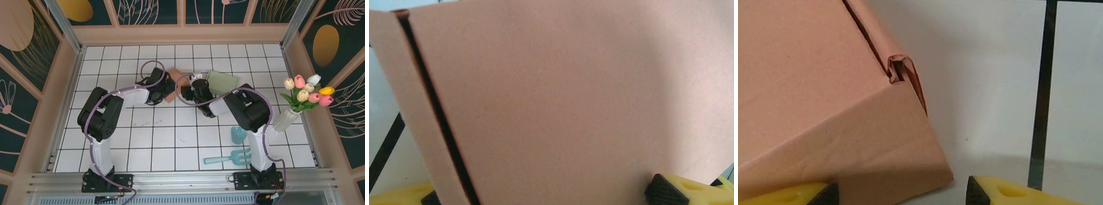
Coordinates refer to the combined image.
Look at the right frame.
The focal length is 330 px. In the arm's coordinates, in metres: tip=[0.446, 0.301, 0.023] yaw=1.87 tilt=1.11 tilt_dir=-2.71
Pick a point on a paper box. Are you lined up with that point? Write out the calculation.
Paper box: pixel (748, 80)
Where the gripper would land if lowered vertically: (897, 196)
Gap right in the image ≈ -0.034 m
Gap up in the image ≈ 0.026 m
Image right, in the arm's axes = (cos(yaw), sin(yaw)) = (cos(1.87), sin(1.87)) = (-0.295, 0.956)
Image up, in the arm's axes = (-sin(yaw), cos(yaw)) = (-0.956, -0.295)
Move = gap right × image right + gap up × image up = -0.034 × (-0.295, 0.956) + 0.026 × (-0.956, -0.295) = (-0.015, -0.040) m
Target = tip + move = (0.446, 0.301) + (-0.015, -0.040) = (0.431, 0.261) m
Distance to move = √((-0.015)² + (-0.040)²) = 0.043 m
Lined up (within 0.02 m)? 0.043 ≥ 0.02, so no
